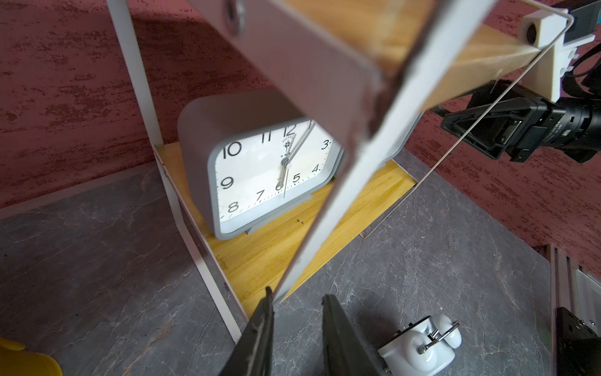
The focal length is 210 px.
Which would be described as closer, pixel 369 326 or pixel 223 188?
pixel 223 188

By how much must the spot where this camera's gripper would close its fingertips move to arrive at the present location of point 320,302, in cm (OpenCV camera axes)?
(3.5, 12.1, 23.8)

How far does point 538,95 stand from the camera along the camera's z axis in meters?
0.234

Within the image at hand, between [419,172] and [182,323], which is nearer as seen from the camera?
[182,323]

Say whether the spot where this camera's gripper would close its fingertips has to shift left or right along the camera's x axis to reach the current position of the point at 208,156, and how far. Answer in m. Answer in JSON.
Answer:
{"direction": "left", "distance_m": 0.052}

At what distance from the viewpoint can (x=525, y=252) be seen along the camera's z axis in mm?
545

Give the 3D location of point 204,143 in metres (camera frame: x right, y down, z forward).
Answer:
(-0.055, -0.024, 0.124)

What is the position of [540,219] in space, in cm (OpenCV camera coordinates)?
(67.8, 8.5, 59.0)

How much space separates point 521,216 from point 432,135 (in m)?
0.331

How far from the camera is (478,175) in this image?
65.3 centimetres

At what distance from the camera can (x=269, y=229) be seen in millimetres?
204

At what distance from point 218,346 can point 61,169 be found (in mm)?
355

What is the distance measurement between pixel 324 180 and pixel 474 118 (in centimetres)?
19.3

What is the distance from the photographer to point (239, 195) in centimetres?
17.0

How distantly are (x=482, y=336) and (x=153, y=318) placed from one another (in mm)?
528

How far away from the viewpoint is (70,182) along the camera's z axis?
1.161 feet

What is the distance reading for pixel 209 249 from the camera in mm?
178

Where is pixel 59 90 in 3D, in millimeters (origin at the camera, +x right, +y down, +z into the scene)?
(-312, -118, 274)

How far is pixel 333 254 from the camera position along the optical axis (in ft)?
0.684

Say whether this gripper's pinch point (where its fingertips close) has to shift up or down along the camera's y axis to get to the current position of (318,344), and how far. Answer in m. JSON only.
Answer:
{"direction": "down", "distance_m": 0.159}

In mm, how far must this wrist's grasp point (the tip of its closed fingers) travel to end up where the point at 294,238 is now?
110

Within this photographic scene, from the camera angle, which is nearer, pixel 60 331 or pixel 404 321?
pixel 60 331

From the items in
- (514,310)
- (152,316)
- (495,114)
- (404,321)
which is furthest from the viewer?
(514,310)

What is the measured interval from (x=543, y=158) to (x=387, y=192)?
0.577 meters

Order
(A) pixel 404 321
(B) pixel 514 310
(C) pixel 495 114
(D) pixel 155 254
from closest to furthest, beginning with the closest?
1. (C) pixel 495 114
2. (D) pixel 155 254
3. (A) pixel 404 321
4. (B) pixel 514 310

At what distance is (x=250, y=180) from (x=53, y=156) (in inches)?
14.26

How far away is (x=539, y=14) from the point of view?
0.214 metres
